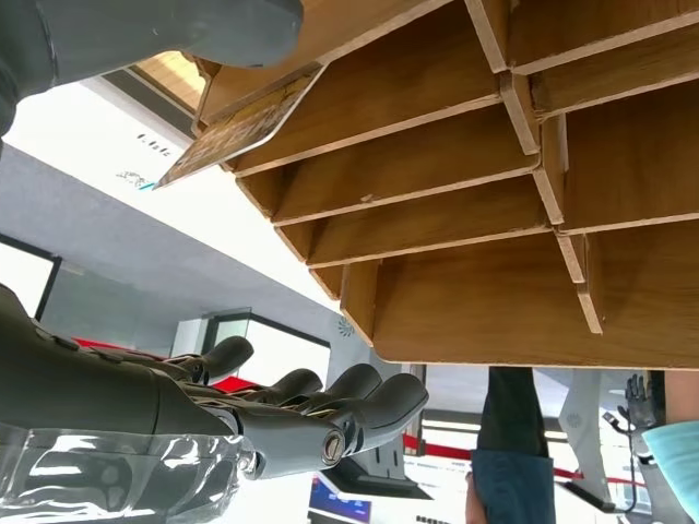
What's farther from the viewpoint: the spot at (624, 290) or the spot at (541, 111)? spot at (624, 290)
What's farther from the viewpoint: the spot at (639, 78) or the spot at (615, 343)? spot at (615, 343)
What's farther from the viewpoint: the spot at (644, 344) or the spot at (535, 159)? spot at (644, 344)
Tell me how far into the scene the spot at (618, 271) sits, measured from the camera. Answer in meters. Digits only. 0.180
